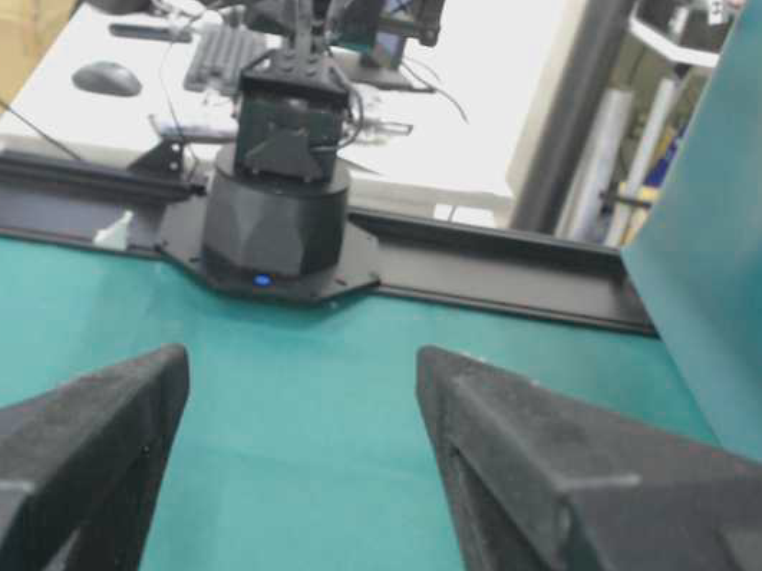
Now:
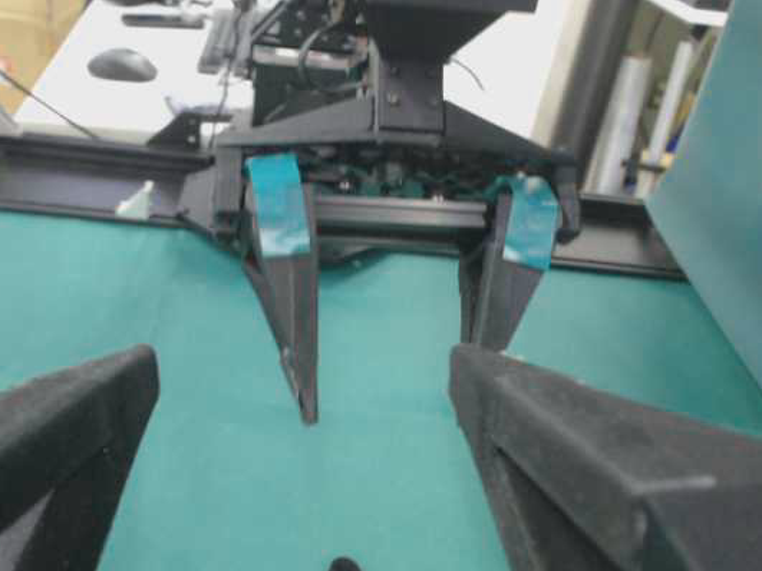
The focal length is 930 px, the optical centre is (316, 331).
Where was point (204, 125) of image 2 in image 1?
[187, 150]
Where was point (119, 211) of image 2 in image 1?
[97, 240]
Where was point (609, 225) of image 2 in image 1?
[585, 276]
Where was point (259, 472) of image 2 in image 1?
[224, 527]
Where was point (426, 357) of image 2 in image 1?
[398, 409]
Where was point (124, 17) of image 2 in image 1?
[111, 27]
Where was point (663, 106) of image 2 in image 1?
[643, 139]
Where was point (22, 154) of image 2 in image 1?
[0, 172]
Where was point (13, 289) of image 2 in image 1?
out of view
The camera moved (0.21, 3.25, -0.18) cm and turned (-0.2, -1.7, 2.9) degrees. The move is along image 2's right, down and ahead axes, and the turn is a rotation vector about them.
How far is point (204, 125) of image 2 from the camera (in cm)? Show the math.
Same point in image 1: (187, 150)
Lens distortion: small
Without the rotation = (187, 150) rotated by (0.2, 1.7, -2.9) degrees = (206, 153)
Shift in y = 153 - 125 = 28 px
Pixels from centre = 153 - 331 = -178 px
Depth = (focal length · move down - pixels from centre · move ahead) / shift = (930 · 3.25 - (-178) · (-0.18)) / 28 = (3022.5 - 32.04) / 28 = 2990.46 / 28 = 106.8 cm
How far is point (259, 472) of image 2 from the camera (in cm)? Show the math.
Same point in image 1: (224, 527)
Lens distortion: small
Without the rotation = (224, 527) rotated by (0.2, 1.7, -2.9) degrees = (262, 527)
Shift in y = 527 - 472 = 55 px
Pixels from centre = 527 - 331 = 196 px
Depth = (focal length · move down - pixels from centre · move ahead) / shift = (930 · 3.25 - 196 · (-0.18)) / 55 = (3022.5 - (-35.28)) / 55 = 3057.78 / 55 = 55.6 cm
